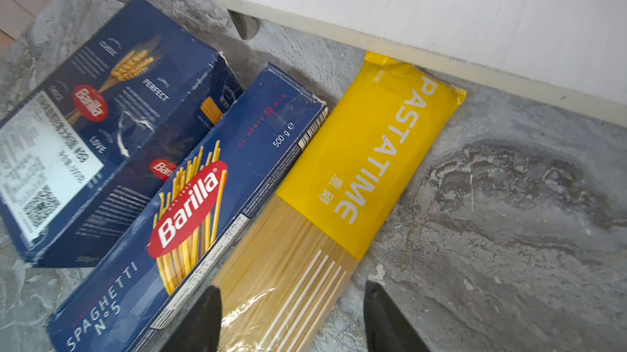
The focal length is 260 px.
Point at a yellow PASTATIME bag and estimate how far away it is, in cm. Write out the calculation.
Location: (281, 280)
Opposite edges: (273, 197), (363, 254)
Size in pixels = sqrt((363 - 273)**2 + (254 - 197)**2) = 107 px
Real size ~ 7.8 cm
Depth = focal length * real size / size in pixels = 260 * 7.8 / 107 = 19.0 cm
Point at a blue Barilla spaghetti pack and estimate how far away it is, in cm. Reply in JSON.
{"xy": [76, 160], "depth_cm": 19.9}
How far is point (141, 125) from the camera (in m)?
0.202
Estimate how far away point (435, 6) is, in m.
0.191
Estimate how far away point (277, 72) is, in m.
0.236
